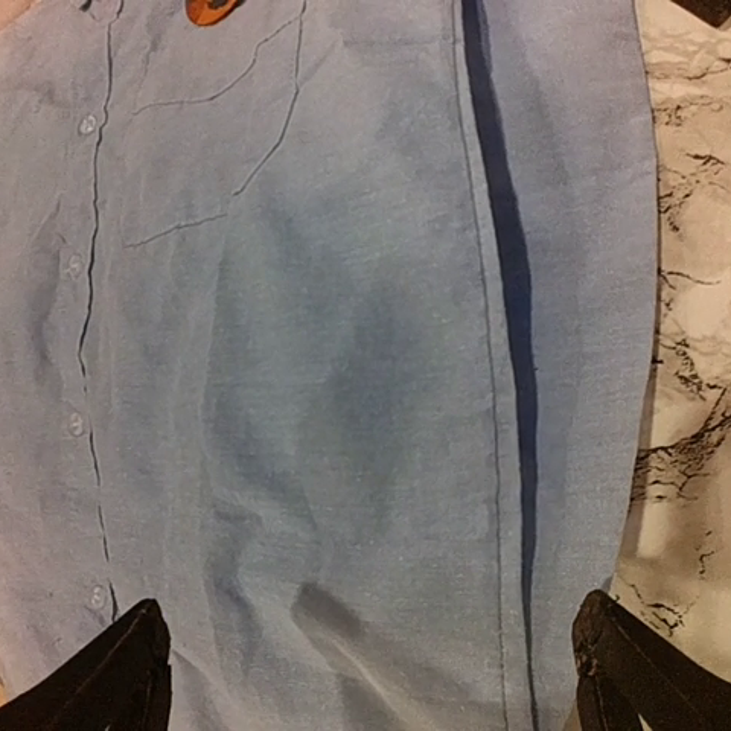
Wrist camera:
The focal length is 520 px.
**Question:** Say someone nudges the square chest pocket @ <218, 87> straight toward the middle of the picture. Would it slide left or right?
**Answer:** right

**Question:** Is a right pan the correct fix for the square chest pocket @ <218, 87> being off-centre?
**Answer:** no

